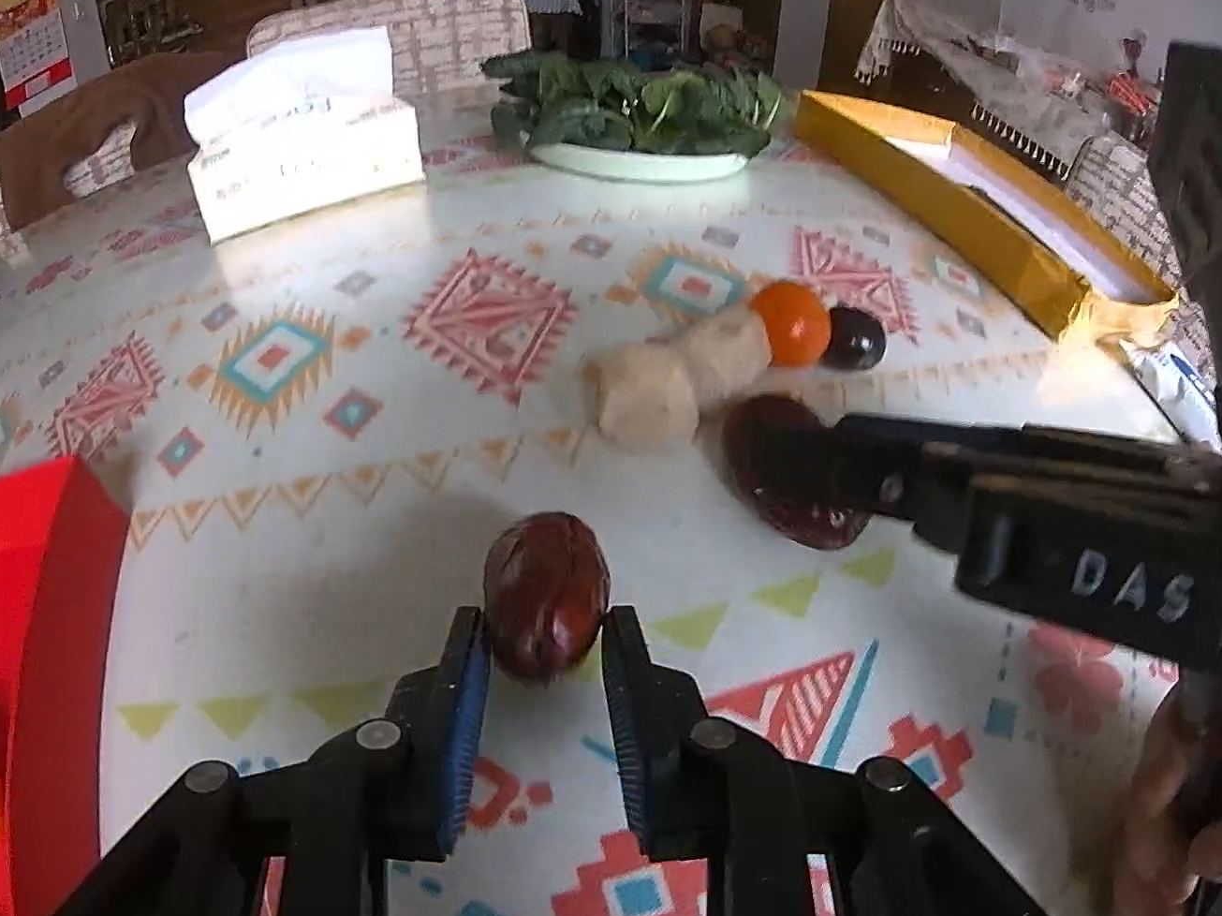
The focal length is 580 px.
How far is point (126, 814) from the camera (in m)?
0.102
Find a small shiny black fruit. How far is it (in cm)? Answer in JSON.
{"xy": [859, 343], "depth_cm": 18.9}
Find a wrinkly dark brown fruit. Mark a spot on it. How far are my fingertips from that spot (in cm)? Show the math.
Where the fingertips would meet: pixel (546, 623), depth ≈ 13.1 cm
Wrinkly dark brown fruit: pixel (547, 584), depth ≈ 10.6 cm
Ahead = object depth − fingertip depth = 10.6 − 13.1 = -2.5 cm
Right of the fingertips ≈ 0.0 cm
Down from the fingertips ≈ -1.4 cm
Straight-line distance = √(ahead² + right² + down²) = √((-2.5)² + 0.0² + (-1.4)²) = 2.9 cm
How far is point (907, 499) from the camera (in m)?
0.101
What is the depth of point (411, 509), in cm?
16.6
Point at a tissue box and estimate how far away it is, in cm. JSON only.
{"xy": [323, 153], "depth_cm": 27.4}
